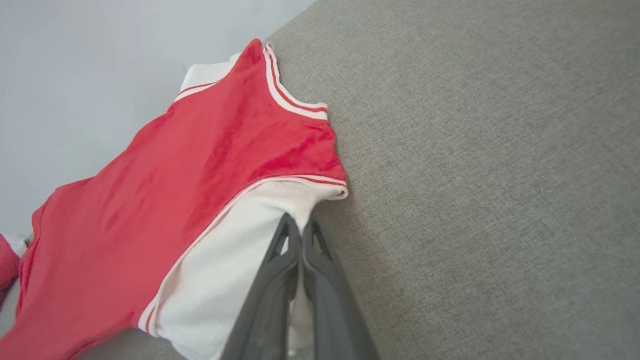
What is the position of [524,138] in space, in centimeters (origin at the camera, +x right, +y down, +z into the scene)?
(11.0, -2.2, 15.3)

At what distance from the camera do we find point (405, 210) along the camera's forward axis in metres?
0.16

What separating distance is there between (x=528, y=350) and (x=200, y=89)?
1.358 feet

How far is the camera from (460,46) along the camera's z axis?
209 mm

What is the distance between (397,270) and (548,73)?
143 millimetres

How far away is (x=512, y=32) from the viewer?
195 mm

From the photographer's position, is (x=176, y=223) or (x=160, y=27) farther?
(x=160, y=27)

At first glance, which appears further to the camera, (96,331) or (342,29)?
(342,29)

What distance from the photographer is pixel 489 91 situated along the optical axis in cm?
17.7

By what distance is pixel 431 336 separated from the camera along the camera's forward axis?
0.13m

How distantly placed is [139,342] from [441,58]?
0.31 meters

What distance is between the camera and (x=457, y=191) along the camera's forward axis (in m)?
0.15

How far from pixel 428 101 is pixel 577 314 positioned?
5.55 inches

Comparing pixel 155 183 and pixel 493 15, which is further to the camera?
pixel 155 183

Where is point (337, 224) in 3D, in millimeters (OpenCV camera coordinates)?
(11, 28, 173)

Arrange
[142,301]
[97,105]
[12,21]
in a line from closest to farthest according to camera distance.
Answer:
[142,301] → [12,21] → [97,105]

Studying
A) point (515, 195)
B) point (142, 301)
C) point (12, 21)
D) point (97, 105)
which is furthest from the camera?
point (97, 105)

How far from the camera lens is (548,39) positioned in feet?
0.59

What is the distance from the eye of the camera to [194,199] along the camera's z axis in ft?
0.77

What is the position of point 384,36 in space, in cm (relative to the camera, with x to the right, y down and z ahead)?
(5.5, -12.3, 25.5)

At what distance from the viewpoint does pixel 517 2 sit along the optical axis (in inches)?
8.23

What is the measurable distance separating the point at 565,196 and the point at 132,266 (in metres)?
0.32

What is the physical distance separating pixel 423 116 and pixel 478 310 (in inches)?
4.72
